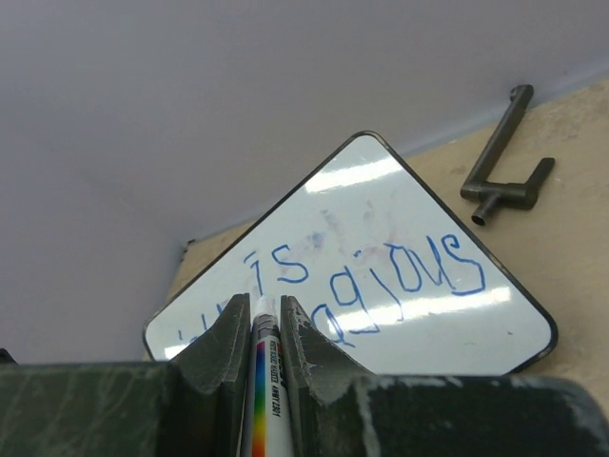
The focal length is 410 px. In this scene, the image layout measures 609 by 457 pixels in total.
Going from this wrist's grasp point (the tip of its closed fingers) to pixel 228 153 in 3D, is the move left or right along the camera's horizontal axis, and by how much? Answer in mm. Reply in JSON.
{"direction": "left", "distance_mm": 139}

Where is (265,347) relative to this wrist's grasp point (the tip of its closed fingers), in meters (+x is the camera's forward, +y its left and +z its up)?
(-0.041, -0.003, -0.003)

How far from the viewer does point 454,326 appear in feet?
1.359

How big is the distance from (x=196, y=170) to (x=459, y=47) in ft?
1.794

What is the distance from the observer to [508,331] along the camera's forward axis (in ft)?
1.298

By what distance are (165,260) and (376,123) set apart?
663 millimetres

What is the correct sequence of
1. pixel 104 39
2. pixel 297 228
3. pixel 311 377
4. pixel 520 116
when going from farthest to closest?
1. pixel 104 39
2. pixel 520 116
3. pixel 297 228
4. pixel 311 377

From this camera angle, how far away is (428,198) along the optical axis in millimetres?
448

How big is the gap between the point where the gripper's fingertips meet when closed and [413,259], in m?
0.321

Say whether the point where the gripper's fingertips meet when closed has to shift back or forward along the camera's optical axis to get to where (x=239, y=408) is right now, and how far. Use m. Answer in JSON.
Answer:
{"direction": "back", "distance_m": 0.065}

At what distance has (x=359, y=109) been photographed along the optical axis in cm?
69.2

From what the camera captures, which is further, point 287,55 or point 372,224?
point 287,55

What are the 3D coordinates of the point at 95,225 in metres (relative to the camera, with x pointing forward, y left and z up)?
(0.942, 0.496, 0.008)

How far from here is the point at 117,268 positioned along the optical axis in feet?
3.141

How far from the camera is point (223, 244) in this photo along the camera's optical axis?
96.0cm

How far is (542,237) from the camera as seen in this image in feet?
1.574

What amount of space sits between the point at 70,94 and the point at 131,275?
434mm

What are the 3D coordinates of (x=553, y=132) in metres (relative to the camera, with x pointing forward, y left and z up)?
(0.555, -0.319, 0.123)

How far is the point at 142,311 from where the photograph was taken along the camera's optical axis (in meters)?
0.978

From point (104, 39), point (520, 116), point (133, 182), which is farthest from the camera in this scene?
point (133, 182)

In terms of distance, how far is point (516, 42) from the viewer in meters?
0.570

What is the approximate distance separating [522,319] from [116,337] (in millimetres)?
835

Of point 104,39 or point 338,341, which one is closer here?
point 338,341

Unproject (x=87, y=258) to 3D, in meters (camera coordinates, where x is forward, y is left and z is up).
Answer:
(0.907, 0.499, -0.068)

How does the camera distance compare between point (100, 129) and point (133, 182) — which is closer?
point (100, 129)

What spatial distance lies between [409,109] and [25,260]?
0.795 metres

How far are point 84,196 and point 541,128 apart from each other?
3.006ft
